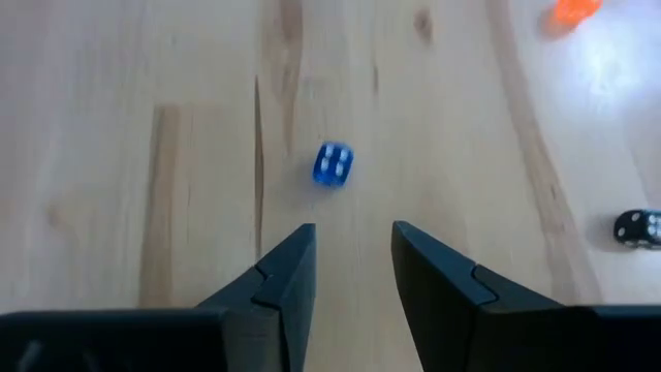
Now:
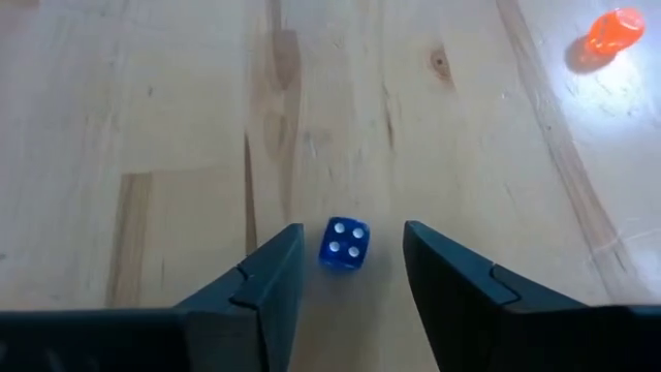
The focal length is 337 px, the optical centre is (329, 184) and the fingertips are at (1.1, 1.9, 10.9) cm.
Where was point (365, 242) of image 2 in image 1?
[348, 164]
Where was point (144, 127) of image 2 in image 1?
[170, 69]
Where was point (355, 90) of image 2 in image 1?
[349, 44]
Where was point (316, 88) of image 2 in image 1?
[316, 42]
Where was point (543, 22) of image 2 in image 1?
out of view
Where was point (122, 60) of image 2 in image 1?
[148, 10]
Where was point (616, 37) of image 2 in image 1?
[579, 6]
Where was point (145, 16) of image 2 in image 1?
out of view
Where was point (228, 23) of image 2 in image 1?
out of view
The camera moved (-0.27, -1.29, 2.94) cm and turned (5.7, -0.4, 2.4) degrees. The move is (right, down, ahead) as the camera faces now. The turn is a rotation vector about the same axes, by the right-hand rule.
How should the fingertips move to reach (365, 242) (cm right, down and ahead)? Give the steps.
Match in image 1: (348, 164)
Lens distortion: small
Without the rotation = (348, 164) rotated by (-5.7, 0.4, -2.4) degrees = (350, 197)
Parallax in y = 197 − 242 = -45 px
Pixels from centre = 197 − 184 = 13 px
Depth = (focal length × move down − pixels from centre × move ahead) ÷ parallax = (337 × (-1.29) − 13 × 2.94) ÷ (-45) = (-434.73 − 38.22) ÷ (-45) = -472.95 ÷ (-45) = 10.5 cm
Right of the camera = (x − centre x) × depth ÷ focal length = (365 − 329) × 10.5 ÷ 337 = 1.1 cm
Down from the camera = (y − centre y) × depth ÷ focal length = (242 − 184) × 10.5 ÷ 337 = 1.8 cm
From the fingertips = (right, down, depth) − fingertips = (1.1, 1.8, 10.5) − (1.1, 1.9, 10.9) = (0.0, -0.1, -0.4) cm
Between the fingers? yes
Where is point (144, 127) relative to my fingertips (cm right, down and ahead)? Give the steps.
Match in image 1: (170, 69)
Lens distortion: small
Without the rotation = (170, 69) rotated by (-5.7, 0.4, -2.4) degrees = (173, 112)
Parallax in x = 173 − 144 = 29 px
Pixels from centre = 173 − 329 = -156 px
Depth = (focal length × move right − pixels from centre × move ahead) ÷ parallax = (337 × (-0.27) − (-156) × 2.94) ÷ 29 = (-90.99 − (-458.64)) ÷ 29 = 367.65 ÷ 29 = 12.7 cm
Right of the camera = (x − centre x) × depth ÷ focal length = (144 − 329) × 12.7 ÷ 337 = -7.0 cm
Down from the camera = (y − centre y) × depth ÷ focal length = (127 − 184) × 12.7 ÷ 337 = -2.1 cm
From the fingertips = (right, down, depth) − fingertips = (-7.0, -2.1, 12.7) − (1.1, 1.9, 10.9) = (-8.1, -4.0, 1.8) cm
Between the fingers? no
